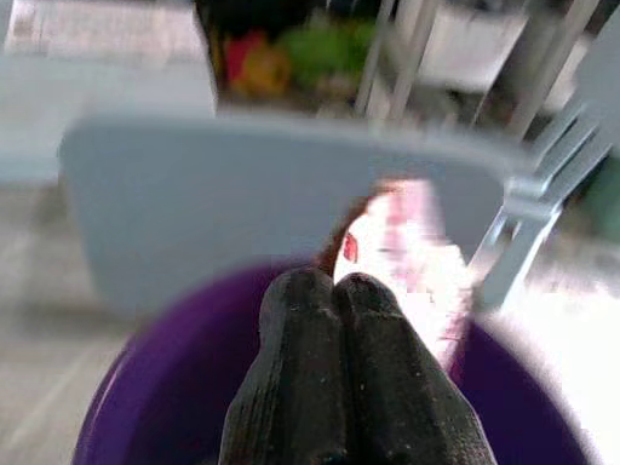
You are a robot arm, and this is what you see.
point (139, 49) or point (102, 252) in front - point (102, 252)
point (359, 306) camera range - 78 mm
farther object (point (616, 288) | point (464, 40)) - point (616, 288)
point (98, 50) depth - 796 mm
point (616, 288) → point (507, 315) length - 380 mm
